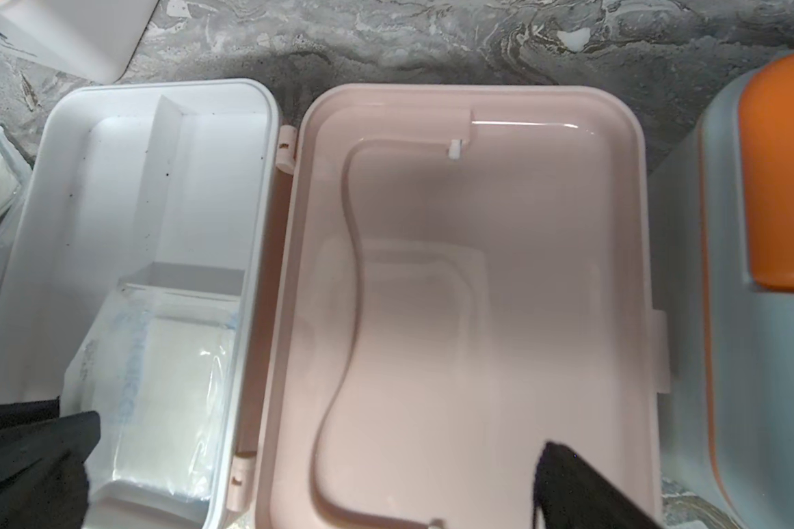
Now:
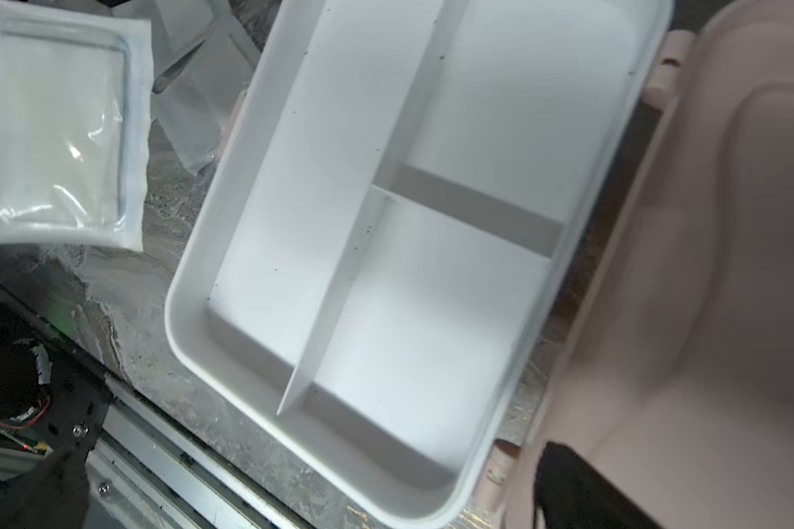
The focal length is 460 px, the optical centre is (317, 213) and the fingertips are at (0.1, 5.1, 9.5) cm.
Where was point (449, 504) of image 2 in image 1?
[206, 519]
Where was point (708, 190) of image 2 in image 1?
[344, 220]
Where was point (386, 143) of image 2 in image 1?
[127, 249]
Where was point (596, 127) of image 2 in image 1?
[255, 197]
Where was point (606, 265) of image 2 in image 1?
[283, 288]
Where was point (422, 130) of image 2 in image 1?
[160, 232]
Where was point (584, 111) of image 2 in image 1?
[258, 189]
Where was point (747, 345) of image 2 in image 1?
[390, 320]
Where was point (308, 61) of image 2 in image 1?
[74, 201]
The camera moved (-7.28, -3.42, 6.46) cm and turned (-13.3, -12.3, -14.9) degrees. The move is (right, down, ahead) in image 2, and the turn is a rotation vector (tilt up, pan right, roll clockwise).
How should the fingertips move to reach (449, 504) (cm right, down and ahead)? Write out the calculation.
In image 1: (206, 519)
Lens distortion: small
With the camera's turn undone = (206, 519) rotated by (13.3, 12.3, 14.9) degrees = (261, 356)
Parallax in x = 261 - 449 = -188 px
Pixels from centre = 261 - 317 = -56 px
Depth = (focal length * move right - pixels from centre * move ahead) / parallax = (460 * (-7.28) - (-56) * 6.46) / (-188) = (-3348.8 - (-361.76)) / (-188) = -2987.04 / (-188) = 15.9 cm
Right of the camera ~ 4.6 cm
Down from the camera ~ 9.4 cm
From the fingertips = (right, down, depth) - fingertips = (4.6, 9.4, 15.9) - (0.1, 5.1, 9.5) = (4.5, 4.3, 6.4) cm
Would the fingertips close on that exact spot? no
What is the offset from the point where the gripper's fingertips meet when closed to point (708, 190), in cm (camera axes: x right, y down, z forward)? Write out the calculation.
In image 1: (344, 220)
Lens distortion: small
With the camera's turn undone = (344, 220) rotated by (13.3, 12.3, 14.9) degrees = (459, 131)
Parallax in x = 459 - 708 = -249 px
Pixels from centre = 459 - 317 = 142 px
Depth = (focal length * move right - pixels from centre * move ahead) / parallax = (460 * (-7.28) - 142 * 6.46) / (-249) = (-3348.8 - 917.32) / (-249) = -4266.12 / (-249) = 17.1 cm
Right of the camera = (x - centre x) * depth / focal length = (708 - 317) * 17.1 / 460 = 14.5 cm
Down from the camera = (y - centre y) * depth / focal length = (190 - 213) * 17.1 / 460 = -0.9 cm
From the fingertips = (right, down, depth) - fingertips = (14.5, -0.9, 17.1) - (0.1, 5.1, 9.5) = (14.4, -6.0, 7.6) cm
Would the fingertips close on that exact spot? no
